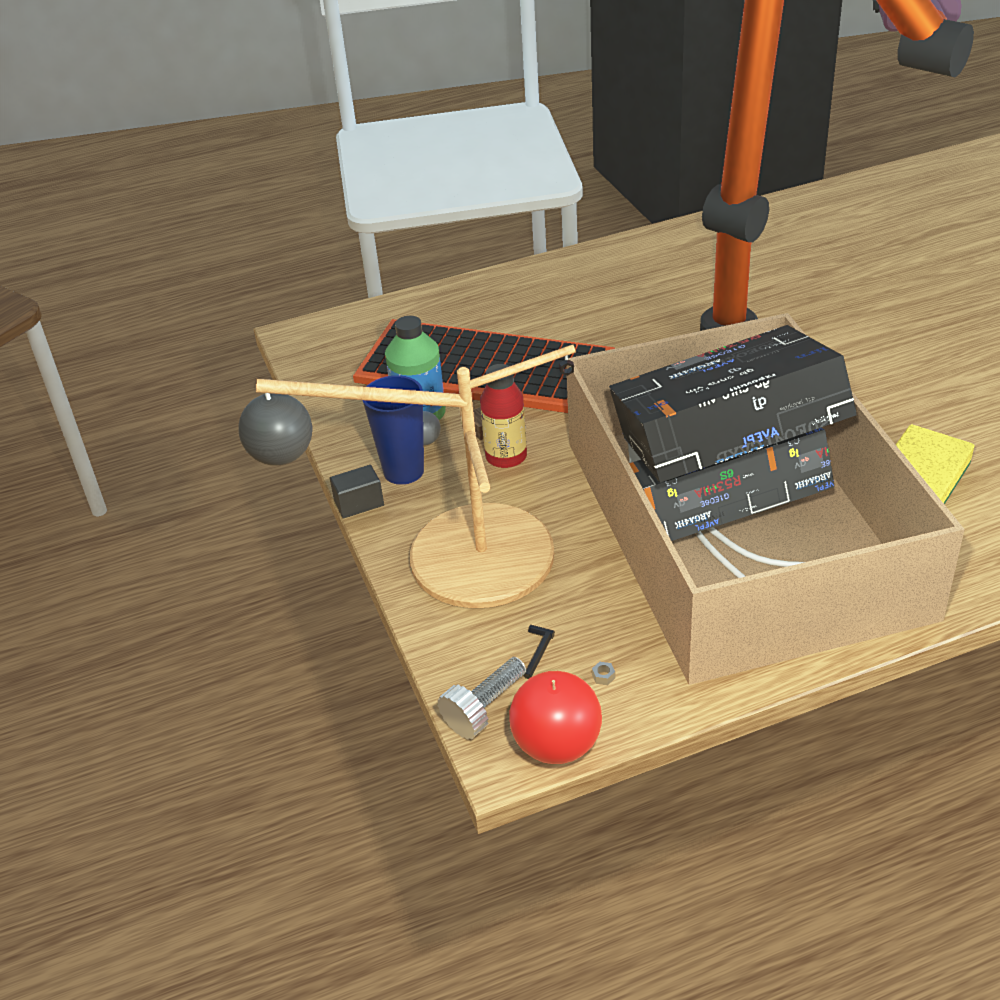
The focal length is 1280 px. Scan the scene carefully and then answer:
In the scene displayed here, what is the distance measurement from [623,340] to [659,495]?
15.97 inches

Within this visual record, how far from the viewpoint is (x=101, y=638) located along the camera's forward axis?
2214 mm

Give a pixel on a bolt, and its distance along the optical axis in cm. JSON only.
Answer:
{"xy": [472, 704], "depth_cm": 114.1}

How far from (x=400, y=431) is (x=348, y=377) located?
0.25 m

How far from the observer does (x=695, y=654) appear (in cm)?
117.1

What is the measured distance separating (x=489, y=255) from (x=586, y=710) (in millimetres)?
2148

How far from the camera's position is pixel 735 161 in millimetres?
1446

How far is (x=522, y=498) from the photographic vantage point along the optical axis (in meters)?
1.41

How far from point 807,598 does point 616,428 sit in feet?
1.26

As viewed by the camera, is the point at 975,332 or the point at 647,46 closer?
the point at 975,332

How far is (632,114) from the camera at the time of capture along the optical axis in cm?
308.2

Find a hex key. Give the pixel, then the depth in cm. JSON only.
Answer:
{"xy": [539, 649], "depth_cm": 123.2}

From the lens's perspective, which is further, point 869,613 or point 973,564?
point 973,564

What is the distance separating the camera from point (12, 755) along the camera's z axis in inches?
80.01

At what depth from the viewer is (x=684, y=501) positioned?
128.5 centimetres

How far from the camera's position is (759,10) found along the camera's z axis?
1.35 m

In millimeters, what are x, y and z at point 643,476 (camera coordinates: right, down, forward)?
(145, -24, 1295)

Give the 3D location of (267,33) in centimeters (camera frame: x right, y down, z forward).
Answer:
(-66.7, -133.8, 367.9)

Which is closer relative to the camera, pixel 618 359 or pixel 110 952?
pixel 618 359
